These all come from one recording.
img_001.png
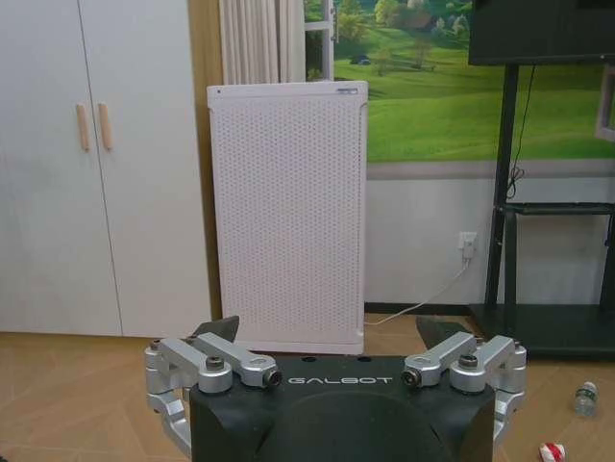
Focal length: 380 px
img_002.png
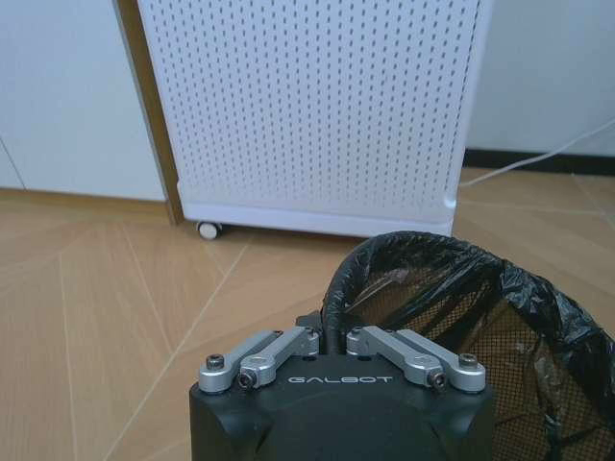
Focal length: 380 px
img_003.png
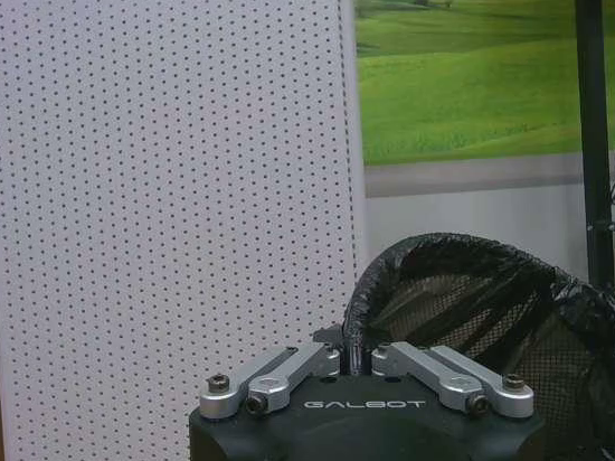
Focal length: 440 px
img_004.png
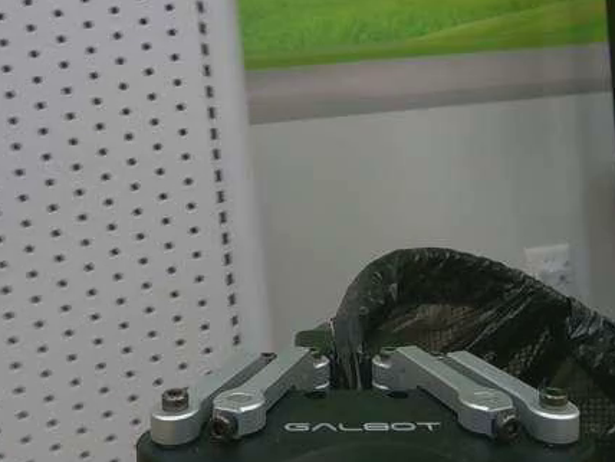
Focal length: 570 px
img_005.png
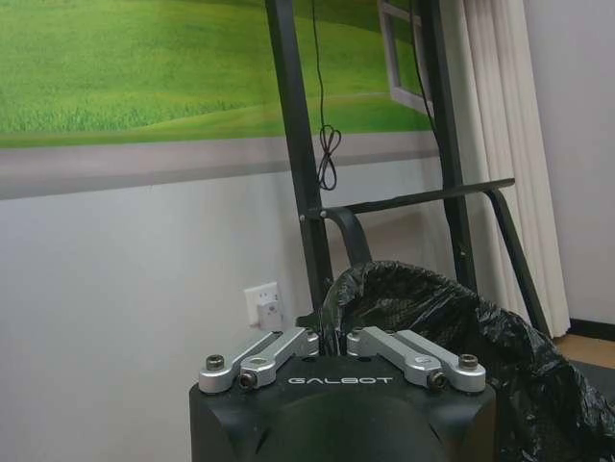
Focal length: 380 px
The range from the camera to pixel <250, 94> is 0.88 metres.
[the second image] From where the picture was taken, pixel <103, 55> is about 0.70 metres away.
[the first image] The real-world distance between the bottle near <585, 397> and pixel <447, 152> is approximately 1.10 metres.
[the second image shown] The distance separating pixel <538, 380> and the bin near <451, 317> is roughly 0.07 metres.
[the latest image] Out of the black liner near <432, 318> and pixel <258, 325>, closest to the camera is the black liner near <432, 318>.
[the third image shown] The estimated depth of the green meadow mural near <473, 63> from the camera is 1.15 metres.
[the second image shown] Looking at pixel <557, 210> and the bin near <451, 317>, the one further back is pixel <557, 210>.
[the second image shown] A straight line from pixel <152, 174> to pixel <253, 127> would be 0.29 metres long.
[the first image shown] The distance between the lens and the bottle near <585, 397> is 1.21 metres.
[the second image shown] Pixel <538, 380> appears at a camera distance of 0.26 metres.
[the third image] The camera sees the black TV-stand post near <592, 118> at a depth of 1.01 metres.
